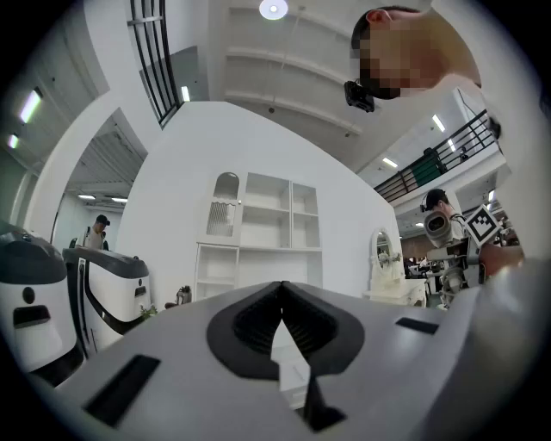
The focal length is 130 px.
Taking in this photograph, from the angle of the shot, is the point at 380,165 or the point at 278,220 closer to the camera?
the point at 278,220

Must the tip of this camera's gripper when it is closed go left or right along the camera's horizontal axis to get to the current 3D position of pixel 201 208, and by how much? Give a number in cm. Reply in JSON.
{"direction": "left", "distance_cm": 75.1}

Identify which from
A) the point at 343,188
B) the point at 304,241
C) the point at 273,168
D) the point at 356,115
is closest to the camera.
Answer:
the point at 304,241

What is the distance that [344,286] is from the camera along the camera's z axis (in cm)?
127.0

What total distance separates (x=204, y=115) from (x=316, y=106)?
4178mm

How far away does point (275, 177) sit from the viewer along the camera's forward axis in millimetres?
1143

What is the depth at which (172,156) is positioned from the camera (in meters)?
1.22

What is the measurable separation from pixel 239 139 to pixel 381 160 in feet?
18.16

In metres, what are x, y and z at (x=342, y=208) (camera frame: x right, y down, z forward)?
(0.827, -0.141, 1.584)

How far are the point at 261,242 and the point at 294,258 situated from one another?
1.204ft

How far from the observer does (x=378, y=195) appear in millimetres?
1965

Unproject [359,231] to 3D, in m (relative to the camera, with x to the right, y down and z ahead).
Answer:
(1.073, 0.165, 1.558)

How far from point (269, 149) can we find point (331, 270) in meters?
1.65

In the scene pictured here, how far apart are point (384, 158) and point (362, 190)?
162.42 inches

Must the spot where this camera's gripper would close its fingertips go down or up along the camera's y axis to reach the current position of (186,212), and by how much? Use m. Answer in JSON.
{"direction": "up", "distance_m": 0.116}

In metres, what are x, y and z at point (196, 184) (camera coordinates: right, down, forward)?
(-0.845, -0.353, 1.192)

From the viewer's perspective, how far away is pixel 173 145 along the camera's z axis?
126.3 cm

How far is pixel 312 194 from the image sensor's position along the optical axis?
1.31m

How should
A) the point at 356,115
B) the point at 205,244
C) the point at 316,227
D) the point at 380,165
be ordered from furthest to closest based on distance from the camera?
the point at 380,165 > the point at 356,115 > the point at 316,227 > the point at 205,244

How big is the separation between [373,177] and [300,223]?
560.6 cm

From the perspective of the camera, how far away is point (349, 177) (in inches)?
72.82

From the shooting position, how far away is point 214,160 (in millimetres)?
1325

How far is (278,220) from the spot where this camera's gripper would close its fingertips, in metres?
1.18

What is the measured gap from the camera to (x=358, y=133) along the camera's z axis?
4.19 m

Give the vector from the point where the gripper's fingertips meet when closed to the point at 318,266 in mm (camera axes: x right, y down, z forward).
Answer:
(348, 376, 990)

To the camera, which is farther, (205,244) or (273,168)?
(273,168)

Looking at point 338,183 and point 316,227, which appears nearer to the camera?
point 316,227
